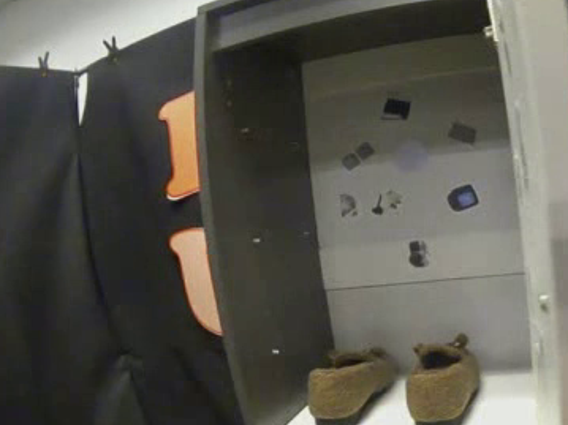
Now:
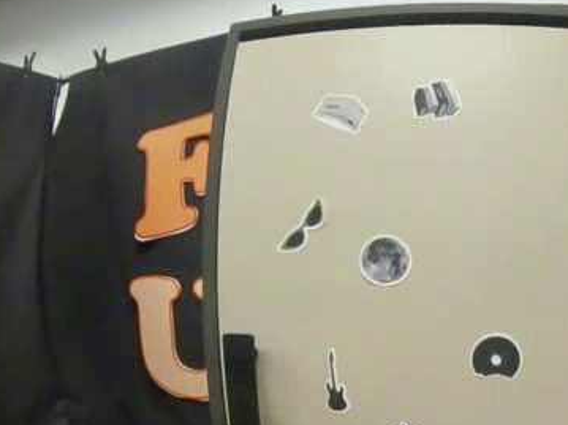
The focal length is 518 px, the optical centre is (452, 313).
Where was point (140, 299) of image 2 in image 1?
[180, 252]
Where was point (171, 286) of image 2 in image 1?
[205, 242]
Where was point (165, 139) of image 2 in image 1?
[182, 107]
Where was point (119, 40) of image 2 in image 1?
[126, 27]
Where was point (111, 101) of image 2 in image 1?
[128, 83]
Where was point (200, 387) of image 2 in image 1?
hidden
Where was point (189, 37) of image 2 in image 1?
[192, 9]
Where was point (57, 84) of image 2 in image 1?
[75, 76]
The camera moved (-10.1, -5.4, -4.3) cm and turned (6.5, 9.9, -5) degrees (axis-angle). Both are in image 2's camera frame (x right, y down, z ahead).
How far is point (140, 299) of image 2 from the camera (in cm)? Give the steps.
Match in image 1: (180, 252)
Lens distortion: too large to triangulate
Depth by eye ≈ 97.6 cm
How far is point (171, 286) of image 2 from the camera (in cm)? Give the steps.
Match in image 1: (205, 242)
Lens distortion: too large to triangulate
Depth by eye ≈ 96.9 cm
